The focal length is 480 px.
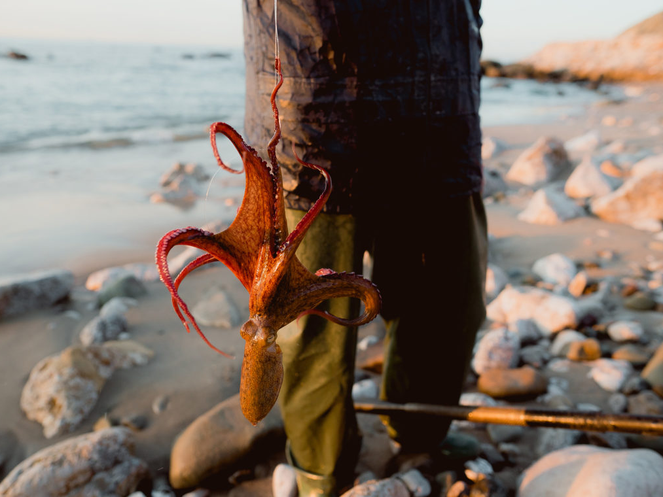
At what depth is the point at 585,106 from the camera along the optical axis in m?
16.7

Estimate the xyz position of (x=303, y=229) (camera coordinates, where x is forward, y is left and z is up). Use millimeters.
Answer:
(734, 43, 29)

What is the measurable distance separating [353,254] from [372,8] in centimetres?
73

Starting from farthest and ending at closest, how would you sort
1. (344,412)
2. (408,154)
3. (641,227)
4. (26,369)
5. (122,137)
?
1. (122,137)
2. (641,227)
3. (26,369)
4. (344,412)
5. (408,154)

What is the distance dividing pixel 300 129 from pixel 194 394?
1.98 metres

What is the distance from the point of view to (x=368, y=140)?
142 cm

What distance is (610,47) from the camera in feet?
126

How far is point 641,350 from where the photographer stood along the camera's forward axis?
2.97 m

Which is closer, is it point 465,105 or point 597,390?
point 465,105

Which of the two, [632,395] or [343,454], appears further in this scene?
[632,395]

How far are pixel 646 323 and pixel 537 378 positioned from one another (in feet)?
3.71

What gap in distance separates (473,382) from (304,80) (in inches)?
87.1

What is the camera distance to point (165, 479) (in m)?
2.23

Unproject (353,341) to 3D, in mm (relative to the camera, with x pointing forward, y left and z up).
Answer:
(1705, -77, -332)

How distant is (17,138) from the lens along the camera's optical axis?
954 cm

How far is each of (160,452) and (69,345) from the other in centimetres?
130

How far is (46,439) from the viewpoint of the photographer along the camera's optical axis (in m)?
2.44

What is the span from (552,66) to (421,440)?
46662 millimetres

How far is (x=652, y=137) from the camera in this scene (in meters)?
9.08

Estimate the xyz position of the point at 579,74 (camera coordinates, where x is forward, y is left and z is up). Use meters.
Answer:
(32.88, -16.90, 11.89)

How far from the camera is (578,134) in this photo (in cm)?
1063

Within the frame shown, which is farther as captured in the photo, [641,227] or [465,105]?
[641,227]

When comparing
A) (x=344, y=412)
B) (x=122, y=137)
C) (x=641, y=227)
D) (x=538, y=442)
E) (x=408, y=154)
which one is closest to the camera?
(x=408, y=154)
